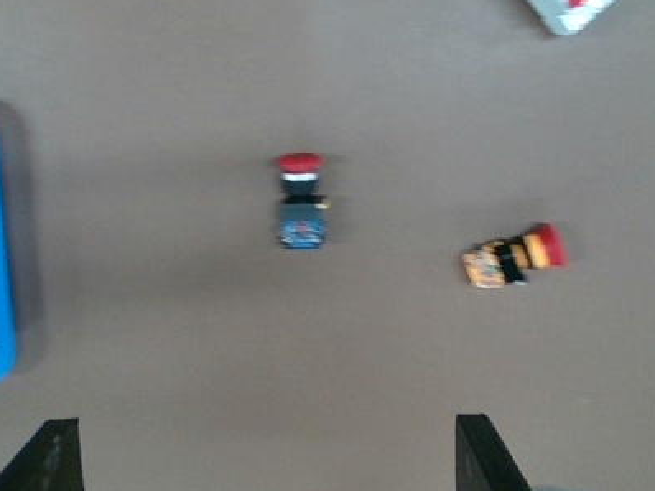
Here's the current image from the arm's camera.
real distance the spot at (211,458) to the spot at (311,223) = 10.4 inches
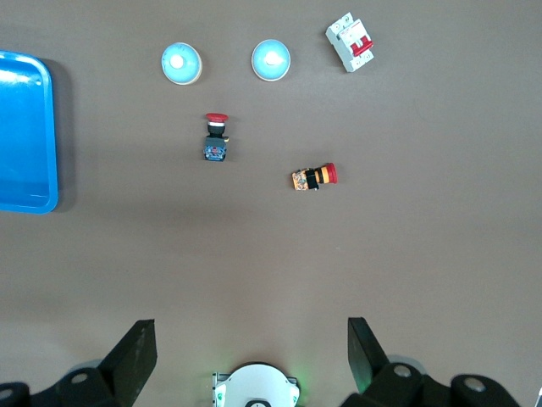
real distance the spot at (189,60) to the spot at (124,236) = 13.6 inches
